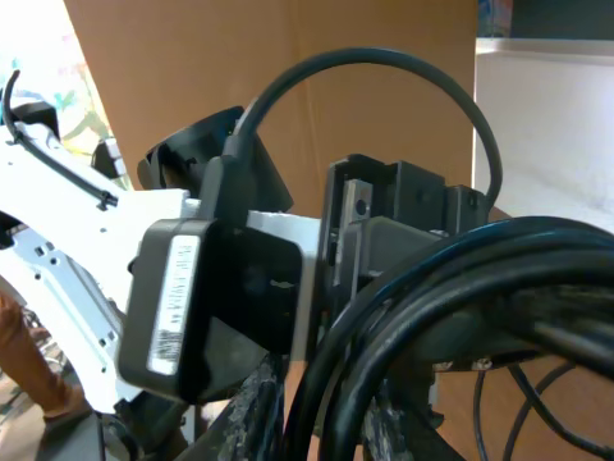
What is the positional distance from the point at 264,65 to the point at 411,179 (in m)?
0.78

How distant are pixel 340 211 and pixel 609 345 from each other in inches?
4.10

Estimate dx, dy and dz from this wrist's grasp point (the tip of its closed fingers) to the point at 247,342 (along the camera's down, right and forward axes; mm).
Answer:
(-4, -21, 20)

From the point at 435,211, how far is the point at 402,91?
863 millimetres

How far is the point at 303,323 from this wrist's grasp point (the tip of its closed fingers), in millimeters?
40

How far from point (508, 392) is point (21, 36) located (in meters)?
2.42

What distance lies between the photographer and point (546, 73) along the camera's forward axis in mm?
778

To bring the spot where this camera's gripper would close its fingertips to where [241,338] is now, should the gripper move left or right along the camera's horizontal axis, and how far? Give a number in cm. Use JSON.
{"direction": "left", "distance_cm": 2.2}

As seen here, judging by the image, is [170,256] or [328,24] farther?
[328,24]

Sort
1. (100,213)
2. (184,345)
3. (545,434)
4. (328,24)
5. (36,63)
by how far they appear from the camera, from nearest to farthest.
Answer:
(184,345) < (100,213) < (545,434) < (328,24) < (36,63)

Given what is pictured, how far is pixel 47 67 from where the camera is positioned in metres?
2.06

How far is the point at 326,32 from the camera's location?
0.86 metres

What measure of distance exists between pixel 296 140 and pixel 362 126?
162 mm

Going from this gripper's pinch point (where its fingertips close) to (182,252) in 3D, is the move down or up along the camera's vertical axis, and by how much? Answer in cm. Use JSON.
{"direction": "up", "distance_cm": 2.9}

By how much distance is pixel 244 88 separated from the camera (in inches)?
34.28

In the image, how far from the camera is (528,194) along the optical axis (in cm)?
90.5

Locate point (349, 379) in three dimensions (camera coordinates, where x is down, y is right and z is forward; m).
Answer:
(0.029, 0.008, 0.080)

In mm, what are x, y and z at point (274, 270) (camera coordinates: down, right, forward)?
(12, -9, 124)

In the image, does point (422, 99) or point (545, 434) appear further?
point (422, 99)

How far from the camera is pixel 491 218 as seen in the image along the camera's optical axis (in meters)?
0.99

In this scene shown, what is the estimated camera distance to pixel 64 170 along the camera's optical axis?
0.32 metres

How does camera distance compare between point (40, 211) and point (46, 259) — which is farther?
point (46, 259)

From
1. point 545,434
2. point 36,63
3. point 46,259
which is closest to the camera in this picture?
point 46,259

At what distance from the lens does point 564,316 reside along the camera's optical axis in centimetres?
6.8

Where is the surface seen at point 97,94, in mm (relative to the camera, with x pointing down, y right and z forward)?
(-259, -396, 803)

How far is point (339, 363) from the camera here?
87 millimetres

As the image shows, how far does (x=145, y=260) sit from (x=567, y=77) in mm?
863
